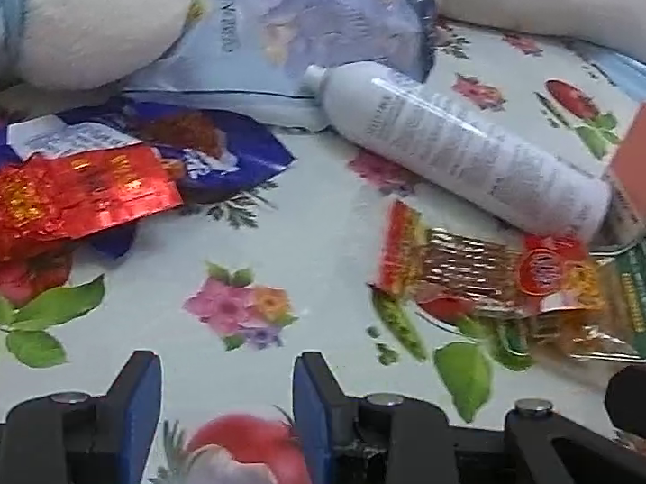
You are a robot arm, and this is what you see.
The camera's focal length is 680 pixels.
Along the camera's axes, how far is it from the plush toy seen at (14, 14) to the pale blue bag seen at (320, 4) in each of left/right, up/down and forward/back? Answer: right: 7.6 inches, up: 1.4 inches, forward: 4.0 inches
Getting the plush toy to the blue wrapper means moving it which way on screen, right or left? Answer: right
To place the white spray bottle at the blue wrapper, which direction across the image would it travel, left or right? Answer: left
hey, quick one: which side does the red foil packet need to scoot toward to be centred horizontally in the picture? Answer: right
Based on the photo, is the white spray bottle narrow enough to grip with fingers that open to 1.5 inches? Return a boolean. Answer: false
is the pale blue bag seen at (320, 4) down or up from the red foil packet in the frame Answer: up
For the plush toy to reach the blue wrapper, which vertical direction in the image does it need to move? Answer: down
